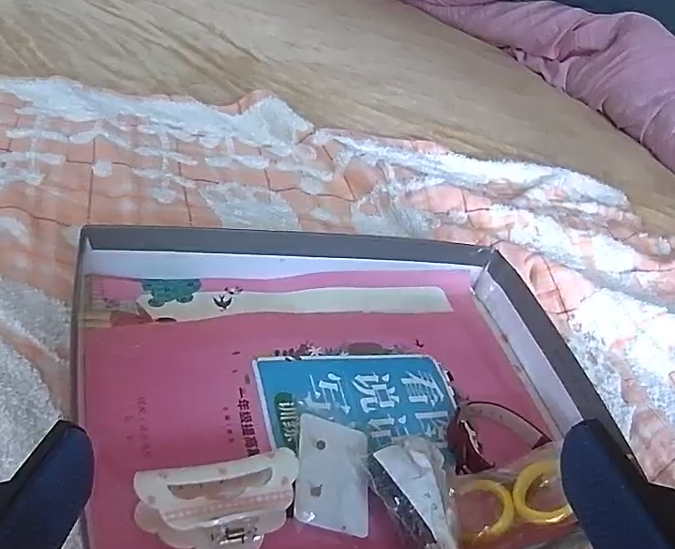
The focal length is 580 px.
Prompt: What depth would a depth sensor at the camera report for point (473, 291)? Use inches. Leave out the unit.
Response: 17.7

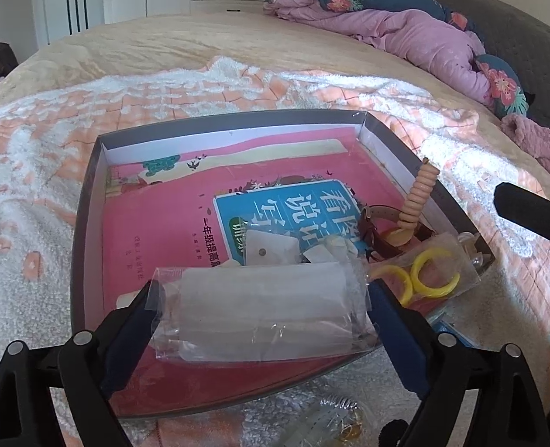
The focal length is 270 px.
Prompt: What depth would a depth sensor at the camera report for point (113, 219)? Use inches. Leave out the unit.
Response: 7.4

